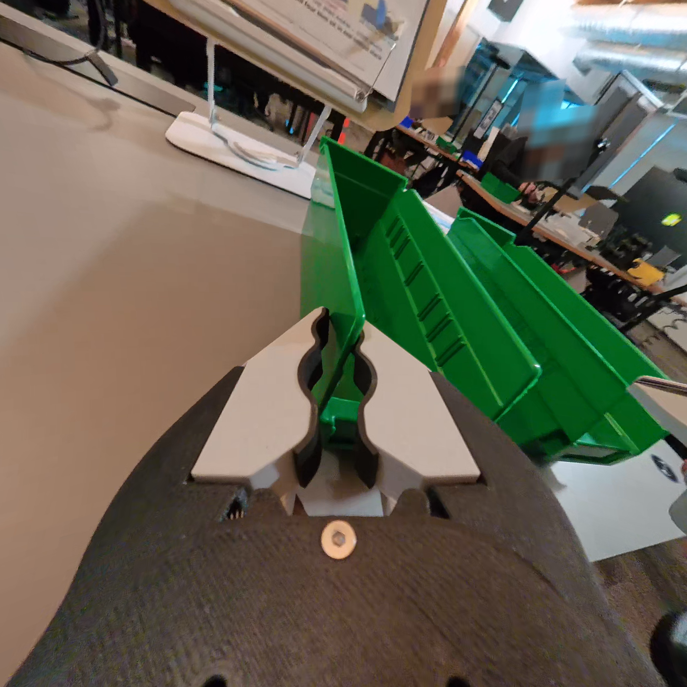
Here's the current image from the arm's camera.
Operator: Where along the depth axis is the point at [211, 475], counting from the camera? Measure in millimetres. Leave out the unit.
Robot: 64
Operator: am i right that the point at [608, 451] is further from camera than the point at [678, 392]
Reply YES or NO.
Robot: YES
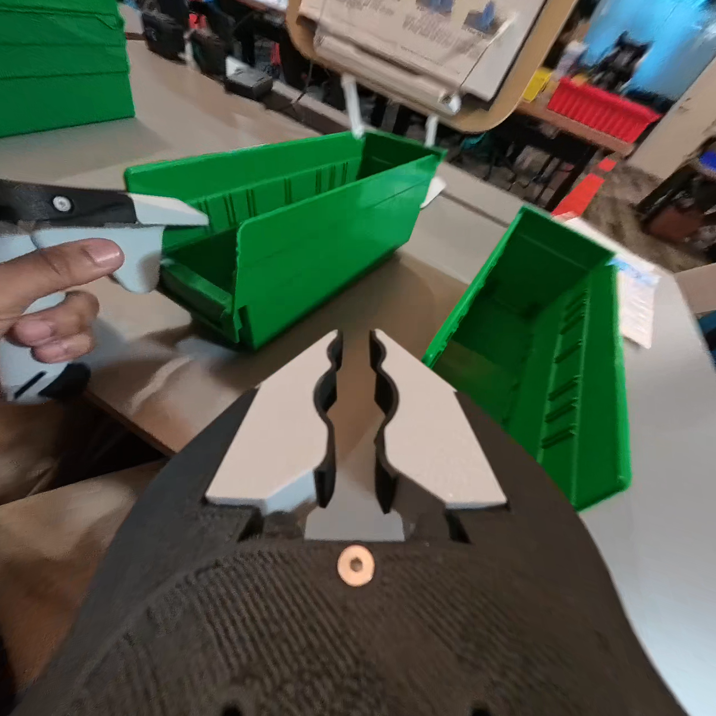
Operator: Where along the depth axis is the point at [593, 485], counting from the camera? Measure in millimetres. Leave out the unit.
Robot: 144
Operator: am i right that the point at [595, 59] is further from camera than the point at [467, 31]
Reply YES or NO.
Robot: YES
